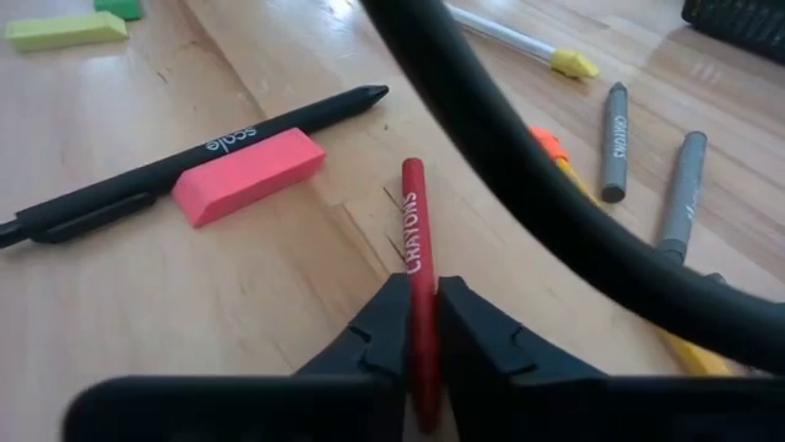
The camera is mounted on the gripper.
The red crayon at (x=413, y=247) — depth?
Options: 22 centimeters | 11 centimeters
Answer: 11 centimeters
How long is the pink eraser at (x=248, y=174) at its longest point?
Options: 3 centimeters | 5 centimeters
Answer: 5 centimeters
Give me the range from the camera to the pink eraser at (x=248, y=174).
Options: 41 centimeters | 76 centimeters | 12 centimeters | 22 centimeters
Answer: 12 centimeters
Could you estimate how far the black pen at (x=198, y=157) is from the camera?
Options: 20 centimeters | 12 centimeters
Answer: 12 centimeters
